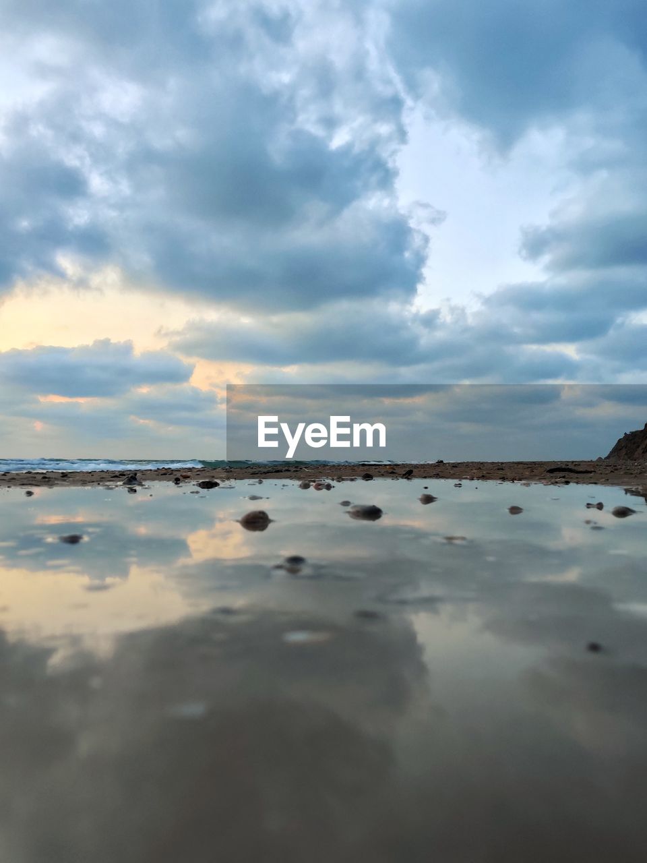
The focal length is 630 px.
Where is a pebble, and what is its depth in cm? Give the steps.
Location: (306, 637)
Endpoints: (283, 637), (331, 636)
Apparent size = √((331 - 283)² + (637 - 636)²) = 48 px
True size ≈ 2.3 cm
Distance = focal length × true size / apparent size = 630 × 2.3 / 48 = 30.2 cm
